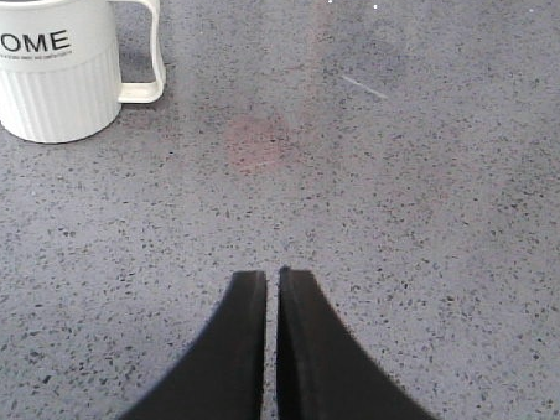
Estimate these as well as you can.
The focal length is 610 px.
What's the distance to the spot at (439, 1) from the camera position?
approx. 20.4 in
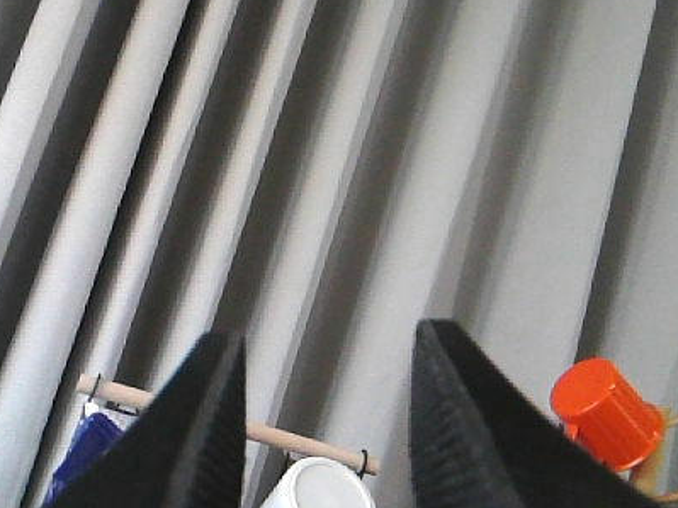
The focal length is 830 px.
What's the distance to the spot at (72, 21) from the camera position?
approx. 29.8 in
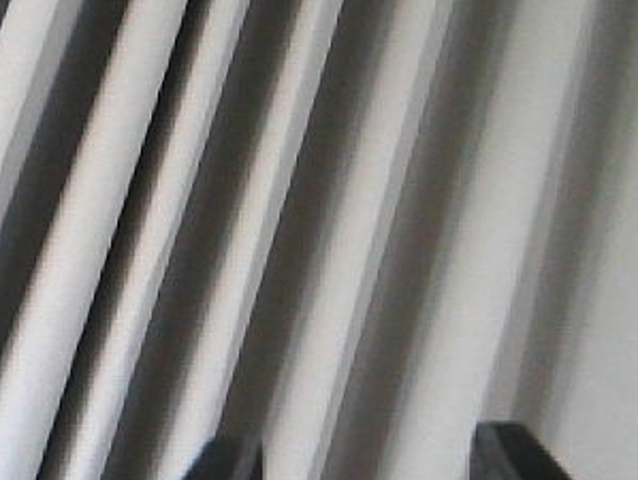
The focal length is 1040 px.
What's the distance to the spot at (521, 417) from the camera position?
approx. 34.6 in
